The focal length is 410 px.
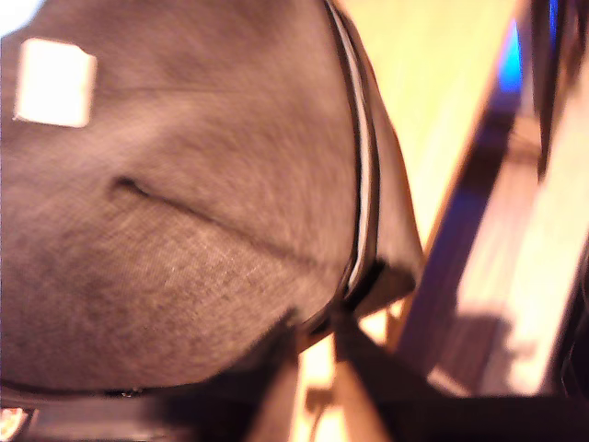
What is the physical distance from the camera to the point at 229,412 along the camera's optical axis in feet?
0.205

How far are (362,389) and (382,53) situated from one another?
0.347 metres

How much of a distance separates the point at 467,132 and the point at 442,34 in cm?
9.7

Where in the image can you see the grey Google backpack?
(185, 203)

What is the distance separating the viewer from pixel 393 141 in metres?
0.333

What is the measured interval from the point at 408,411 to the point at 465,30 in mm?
357

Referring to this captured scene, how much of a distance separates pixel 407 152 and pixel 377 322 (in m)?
0.135

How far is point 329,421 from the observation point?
0.981 ft

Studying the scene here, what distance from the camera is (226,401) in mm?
67

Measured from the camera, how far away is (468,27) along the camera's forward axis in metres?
0.341

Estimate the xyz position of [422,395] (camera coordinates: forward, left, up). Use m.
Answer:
(0.077, -0.023, -0.031)

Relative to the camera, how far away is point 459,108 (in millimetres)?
323

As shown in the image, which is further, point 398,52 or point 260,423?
point 398,52

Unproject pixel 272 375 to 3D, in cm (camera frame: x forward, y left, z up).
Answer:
(8.9, 0.6, -3.2)

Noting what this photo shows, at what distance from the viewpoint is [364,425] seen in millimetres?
89

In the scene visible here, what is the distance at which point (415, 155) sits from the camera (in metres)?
0.328

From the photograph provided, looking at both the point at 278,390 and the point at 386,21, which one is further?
the point at 386,21

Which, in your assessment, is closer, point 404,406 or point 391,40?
point 404,406
